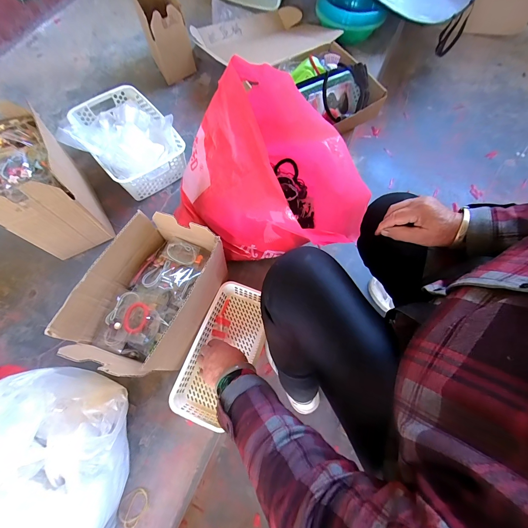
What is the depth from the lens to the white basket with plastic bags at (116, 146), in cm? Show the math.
Opposite edges: (83, 103), (180, 178)
Actual size across the view ≈ 32.2 cm
Apparent size = sqrt((180 - 83)^2 + (178 - 103)^2) = 123 px
Focal length ≈ 270 px
Depth = focal length * actual size / apparent size = 270 * 32.2 / 123 = 70.7 cm
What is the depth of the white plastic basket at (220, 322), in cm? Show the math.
Opposite edges: (253, 288), (191, 421)
Actual size across the view ≈ 30.2 cm
Apparent size = sqrt((253 - 191)^2 + (421 - 288)^2) = 147 px
Depth = focal length * actual size / apparent size = 270 * 30.2 / 147 = 55.5 cm
